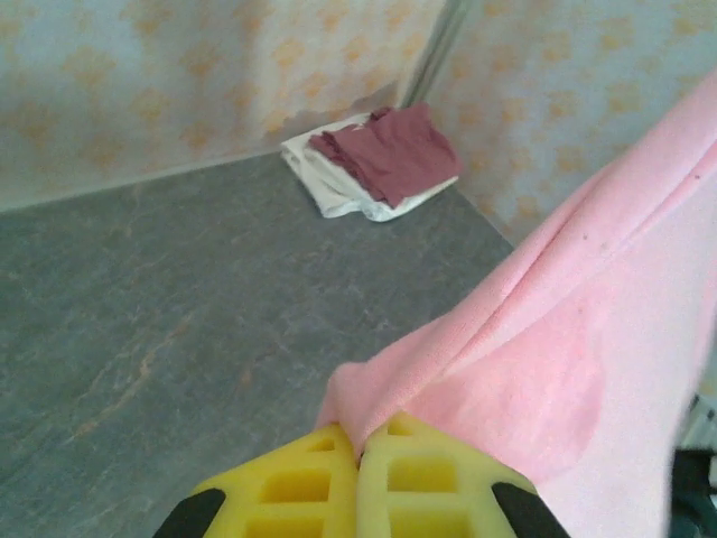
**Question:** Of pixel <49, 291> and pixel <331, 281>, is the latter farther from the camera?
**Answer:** Yes.

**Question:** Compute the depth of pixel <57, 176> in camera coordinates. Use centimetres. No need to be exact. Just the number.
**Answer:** 59

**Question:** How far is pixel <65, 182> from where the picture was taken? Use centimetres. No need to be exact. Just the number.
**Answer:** 60

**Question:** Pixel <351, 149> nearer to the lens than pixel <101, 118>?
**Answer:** No.

